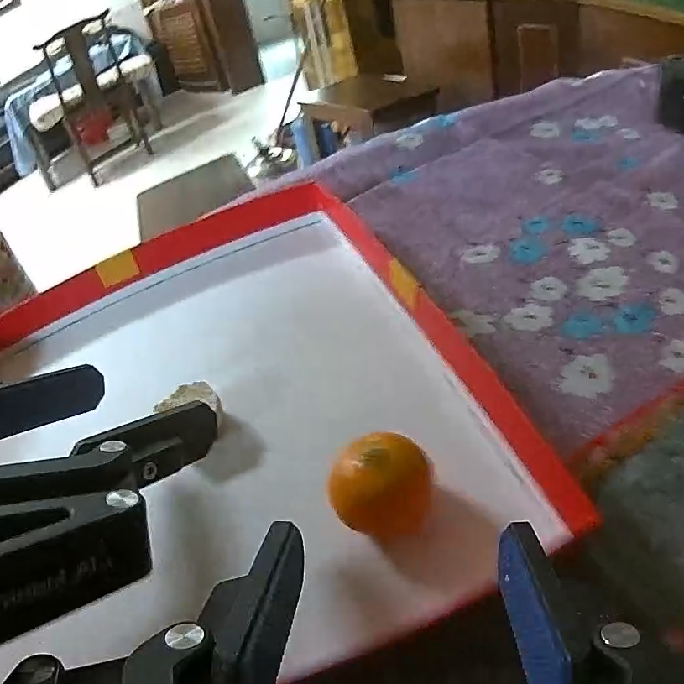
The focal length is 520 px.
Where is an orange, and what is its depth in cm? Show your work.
Location: (380, 482)
Opposite edges: (334, 461), (431, 508)
Apparent span = sqrt((431 - 334)**2 + (508 - 461)**2) = 108 px
True span ~ 3.4 cm
Depth = focal length * true span / apparent span = 520 * 3.4 / 108 = 16.4 cm
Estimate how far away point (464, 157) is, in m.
0.348
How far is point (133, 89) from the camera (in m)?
2.498
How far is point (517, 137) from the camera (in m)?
0.363
